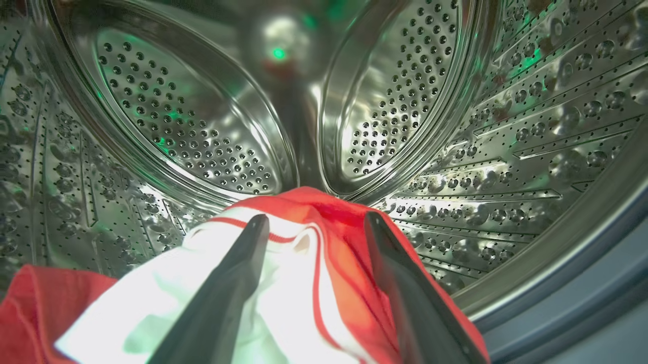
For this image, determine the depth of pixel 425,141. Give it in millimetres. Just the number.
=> 348
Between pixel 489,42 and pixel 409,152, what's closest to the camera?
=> pixel 489,42
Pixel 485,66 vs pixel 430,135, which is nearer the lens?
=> pixel 485,66
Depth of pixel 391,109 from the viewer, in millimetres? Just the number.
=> 336
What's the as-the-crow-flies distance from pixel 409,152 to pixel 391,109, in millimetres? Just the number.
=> 70
